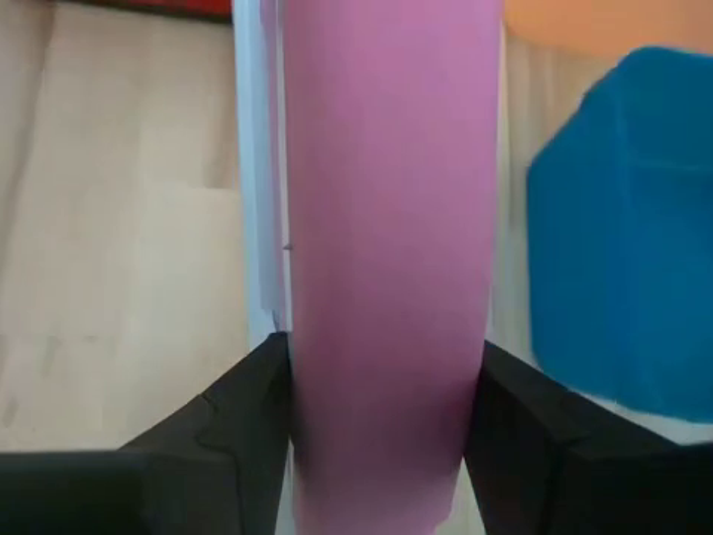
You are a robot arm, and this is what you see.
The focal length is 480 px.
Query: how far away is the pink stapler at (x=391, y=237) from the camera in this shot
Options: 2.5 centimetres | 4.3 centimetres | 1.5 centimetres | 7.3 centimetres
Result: 7.3 centimetres
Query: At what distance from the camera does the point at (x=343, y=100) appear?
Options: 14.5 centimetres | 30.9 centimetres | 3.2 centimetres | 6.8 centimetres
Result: 6.8 centimetres
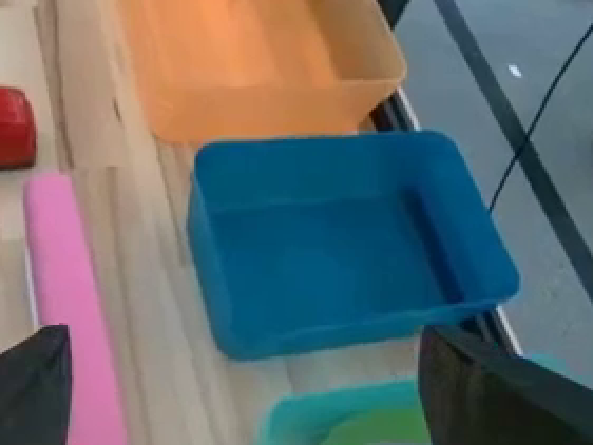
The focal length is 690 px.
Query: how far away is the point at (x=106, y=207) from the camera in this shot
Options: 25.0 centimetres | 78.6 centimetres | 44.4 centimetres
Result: 44.4 centimetres
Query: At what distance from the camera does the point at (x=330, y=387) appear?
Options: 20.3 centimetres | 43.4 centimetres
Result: 43.4 centimetres
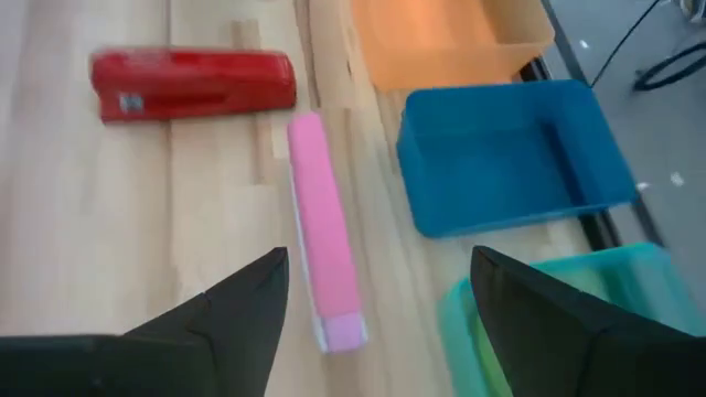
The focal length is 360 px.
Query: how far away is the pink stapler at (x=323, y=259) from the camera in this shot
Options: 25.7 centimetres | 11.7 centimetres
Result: 25.7 centimetres
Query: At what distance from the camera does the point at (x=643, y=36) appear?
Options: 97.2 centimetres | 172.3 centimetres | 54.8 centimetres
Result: 172.3 centimetres
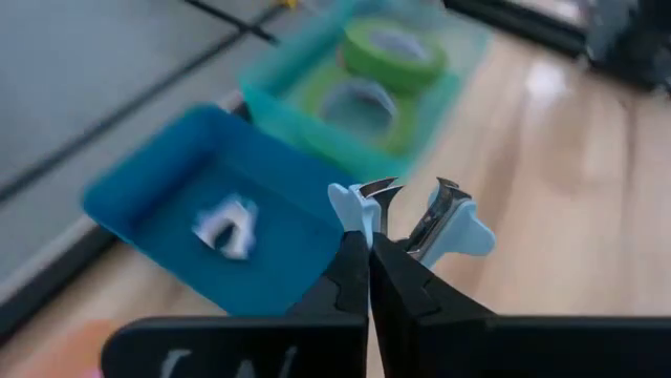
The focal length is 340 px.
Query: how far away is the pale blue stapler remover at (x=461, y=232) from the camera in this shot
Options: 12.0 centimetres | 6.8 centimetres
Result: 12.0 centimetres
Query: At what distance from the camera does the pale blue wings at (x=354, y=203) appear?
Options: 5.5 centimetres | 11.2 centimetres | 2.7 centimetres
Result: 11.2 centimetres
